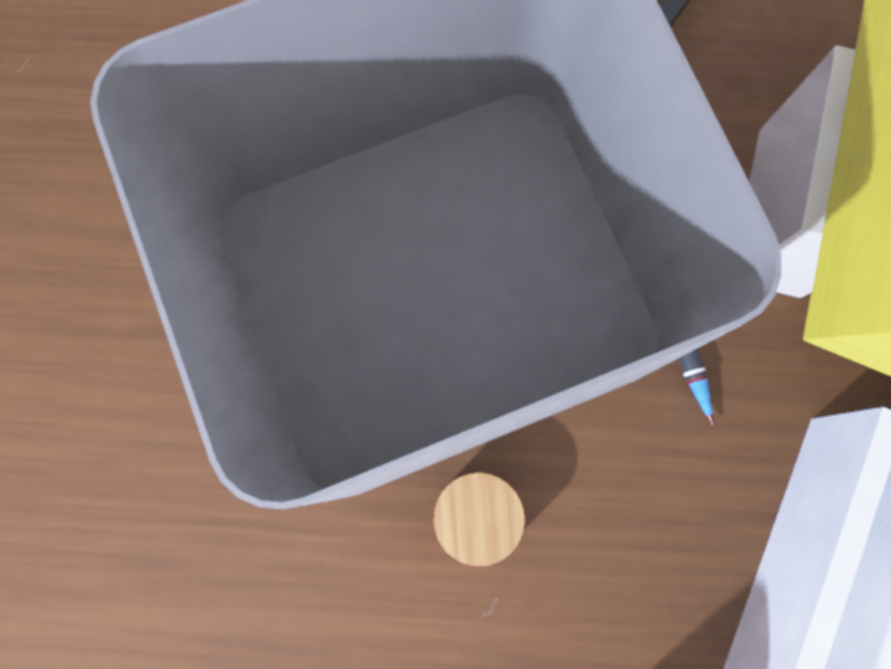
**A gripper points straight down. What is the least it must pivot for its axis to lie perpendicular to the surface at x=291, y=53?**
approx. 90 deg

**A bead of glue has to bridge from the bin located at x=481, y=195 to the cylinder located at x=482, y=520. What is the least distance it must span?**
approx. 9 mm

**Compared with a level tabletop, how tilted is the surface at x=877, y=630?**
approx. 0 deg

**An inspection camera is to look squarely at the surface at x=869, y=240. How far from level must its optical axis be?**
approx. 22 deg

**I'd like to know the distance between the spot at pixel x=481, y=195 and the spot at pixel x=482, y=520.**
approx. 137 mm

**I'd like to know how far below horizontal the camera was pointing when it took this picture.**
approx. 79 deg

